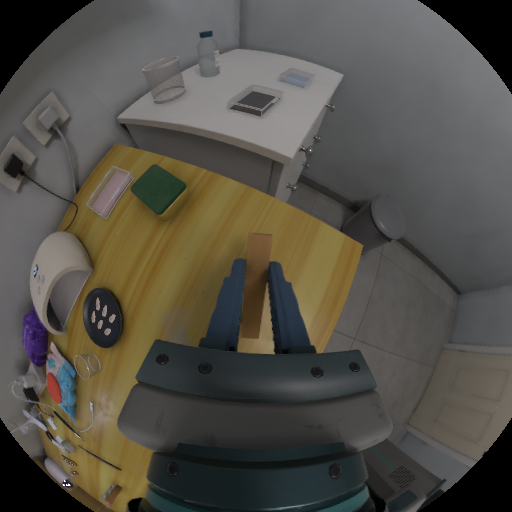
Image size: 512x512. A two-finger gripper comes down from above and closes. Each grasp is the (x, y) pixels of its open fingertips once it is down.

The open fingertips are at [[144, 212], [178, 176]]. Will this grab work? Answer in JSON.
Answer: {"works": true}

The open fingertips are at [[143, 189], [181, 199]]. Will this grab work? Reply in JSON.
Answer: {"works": false, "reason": "too_narrow"}

